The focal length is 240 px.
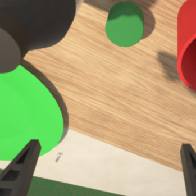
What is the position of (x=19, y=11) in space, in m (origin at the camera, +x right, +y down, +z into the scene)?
(-0.042, -0.047, 0.132)

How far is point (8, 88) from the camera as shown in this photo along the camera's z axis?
372mm

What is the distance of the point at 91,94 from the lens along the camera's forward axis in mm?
364

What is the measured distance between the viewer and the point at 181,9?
24.7 cm

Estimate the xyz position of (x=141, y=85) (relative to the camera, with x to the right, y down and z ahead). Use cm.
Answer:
(6.3, -1.8, 33.9)

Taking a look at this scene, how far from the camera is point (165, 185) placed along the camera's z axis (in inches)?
20.40

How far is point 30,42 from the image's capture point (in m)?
0.142

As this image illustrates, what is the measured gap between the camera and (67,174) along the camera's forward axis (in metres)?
0.533

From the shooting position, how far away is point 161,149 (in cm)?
43.2

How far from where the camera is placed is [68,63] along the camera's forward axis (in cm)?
33.1

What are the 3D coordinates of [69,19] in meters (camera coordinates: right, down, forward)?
(-0.019, -0.053, 0.162)

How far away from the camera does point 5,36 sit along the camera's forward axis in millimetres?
119
